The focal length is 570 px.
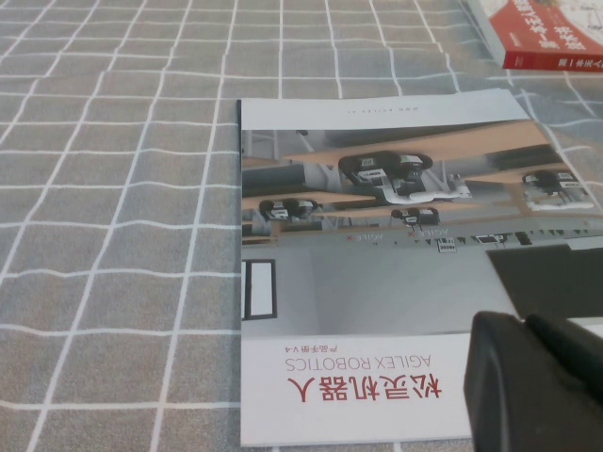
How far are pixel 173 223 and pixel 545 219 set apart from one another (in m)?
0.215

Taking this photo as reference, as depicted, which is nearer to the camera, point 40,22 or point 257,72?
point 257,72

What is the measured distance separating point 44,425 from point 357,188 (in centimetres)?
21.3

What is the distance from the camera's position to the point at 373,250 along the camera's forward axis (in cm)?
31.5

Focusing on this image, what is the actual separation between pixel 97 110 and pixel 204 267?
0.666 feet

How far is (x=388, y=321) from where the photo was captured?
0.906 feet

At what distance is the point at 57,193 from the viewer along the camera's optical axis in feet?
1.214

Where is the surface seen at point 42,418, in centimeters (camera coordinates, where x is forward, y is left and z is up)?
(25.0, 11.3, -8.1)

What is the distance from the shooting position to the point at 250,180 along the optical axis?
365mm

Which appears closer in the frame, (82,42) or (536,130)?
(536,130)

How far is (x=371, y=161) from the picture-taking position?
379 mm

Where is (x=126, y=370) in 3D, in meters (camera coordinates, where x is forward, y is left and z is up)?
(0.266, 0.082, -0.064)

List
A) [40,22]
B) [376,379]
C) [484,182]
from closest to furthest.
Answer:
[376,379]
[484,182]
[40,22]

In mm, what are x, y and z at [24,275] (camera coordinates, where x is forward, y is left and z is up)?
(316, 152, -24)

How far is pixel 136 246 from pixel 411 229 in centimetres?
15.8

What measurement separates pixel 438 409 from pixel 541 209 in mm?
150

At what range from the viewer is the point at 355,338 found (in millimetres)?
269

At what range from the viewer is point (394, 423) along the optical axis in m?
0.236

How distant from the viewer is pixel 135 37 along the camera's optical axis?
54.7 cm

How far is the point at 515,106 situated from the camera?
42.4cm

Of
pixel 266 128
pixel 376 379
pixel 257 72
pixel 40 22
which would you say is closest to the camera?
pixel 376 379

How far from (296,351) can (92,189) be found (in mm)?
190
